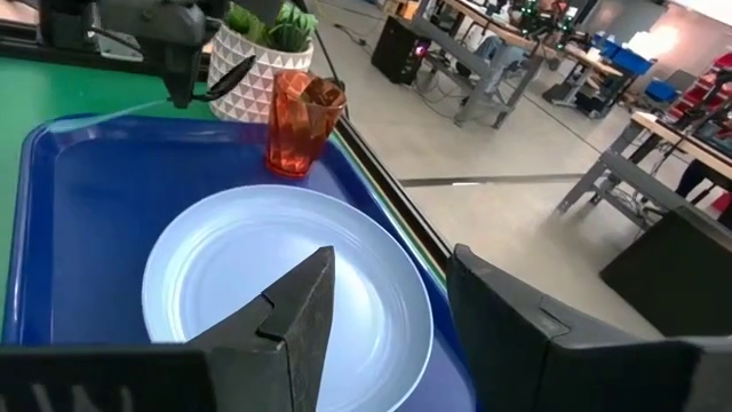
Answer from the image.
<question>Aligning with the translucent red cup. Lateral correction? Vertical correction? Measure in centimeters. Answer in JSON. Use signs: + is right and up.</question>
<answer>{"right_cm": -9.4, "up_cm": 0.6}</answer>
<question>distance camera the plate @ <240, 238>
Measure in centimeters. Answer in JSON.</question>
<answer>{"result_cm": 36.8}</answer>
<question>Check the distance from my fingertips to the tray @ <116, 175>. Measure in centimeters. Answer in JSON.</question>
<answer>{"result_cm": 38.1}</answer>
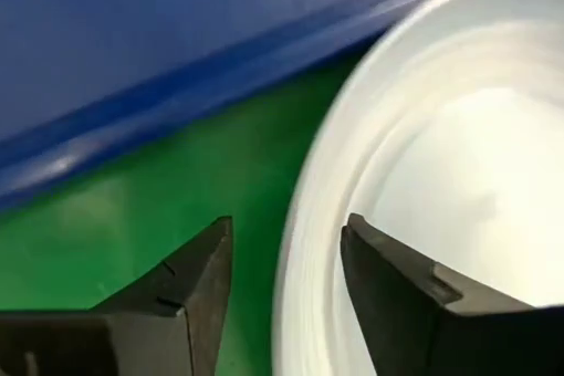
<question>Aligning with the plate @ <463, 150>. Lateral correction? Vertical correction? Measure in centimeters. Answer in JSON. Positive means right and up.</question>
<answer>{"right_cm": 6.9, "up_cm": 1.5}</answer>
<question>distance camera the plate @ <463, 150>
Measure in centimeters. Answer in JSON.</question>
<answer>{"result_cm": 14.1}</answer>
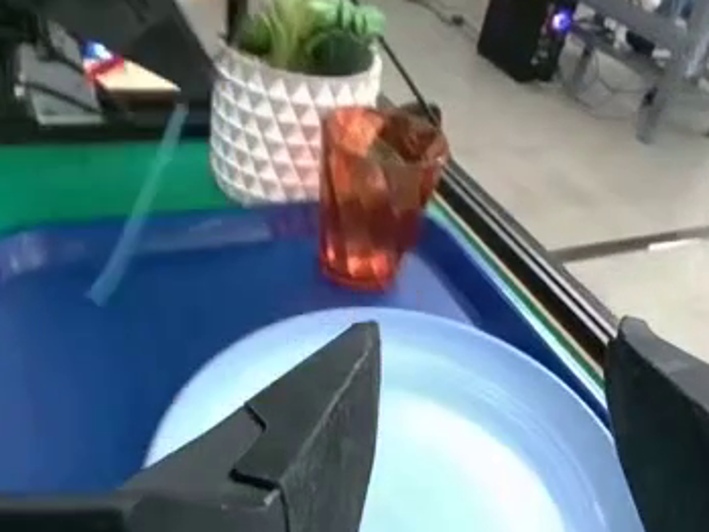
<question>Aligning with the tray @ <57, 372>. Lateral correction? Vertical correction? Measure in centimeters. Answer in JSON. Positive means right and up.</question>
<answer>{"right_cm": -22.9, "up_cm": -14.0}</answer>
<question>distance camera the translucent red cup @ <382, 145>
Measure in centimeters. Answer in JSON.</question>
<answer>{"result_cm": 47.9}</answer>
